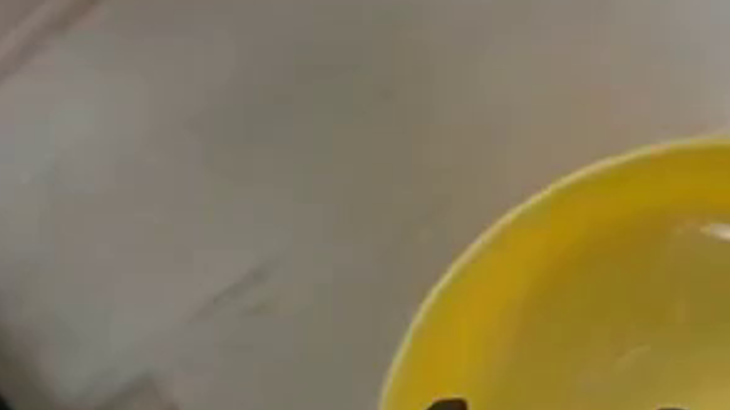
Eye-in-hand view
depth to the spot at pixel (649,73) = 16.2 cm
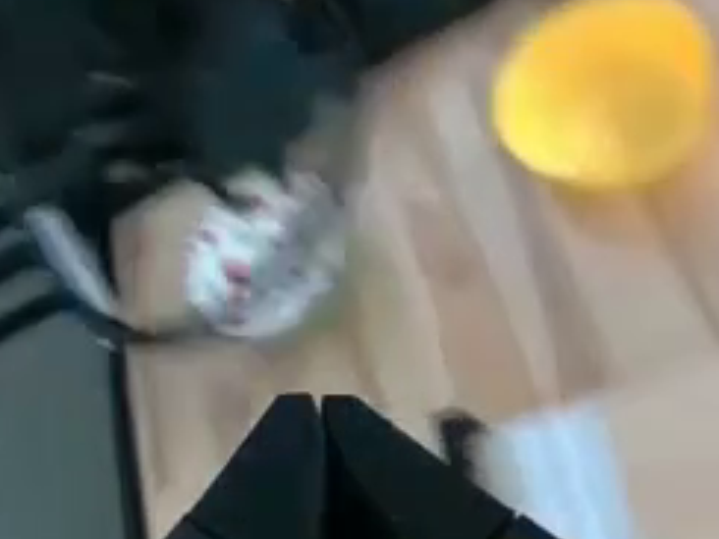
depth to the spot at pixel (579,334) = 55.6 cm
